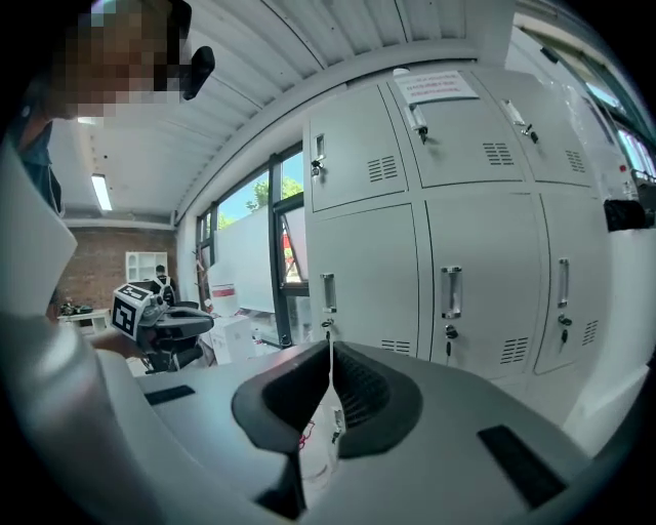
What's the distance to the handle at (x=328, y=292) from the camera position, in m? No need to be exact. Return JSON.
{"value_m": 0.43}

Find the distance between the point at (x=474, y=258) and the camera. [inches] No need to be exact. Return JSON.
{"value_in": 10}

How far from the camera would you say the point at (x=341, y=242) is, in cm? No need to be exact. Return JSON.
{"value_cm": 41}

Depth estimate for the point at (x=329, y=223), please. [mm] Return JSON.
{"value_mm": 421}

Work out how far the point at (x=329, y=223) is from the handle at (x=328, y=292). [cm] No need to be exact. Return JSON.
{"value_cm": 19}

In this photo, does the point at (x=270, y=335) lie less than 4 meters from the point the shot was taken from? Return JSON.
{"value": true}

